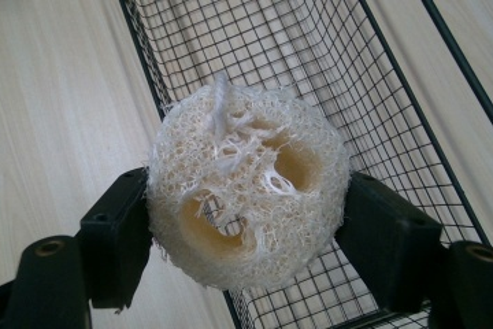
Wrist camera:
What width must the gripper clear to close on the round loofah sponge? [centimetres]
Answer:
The round loofah sponge measures 5.4 centimetres across.
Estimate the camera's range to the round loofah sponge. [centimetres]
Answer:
Measured from the camera, the round loofah sponge is 7.5 centimetres away.
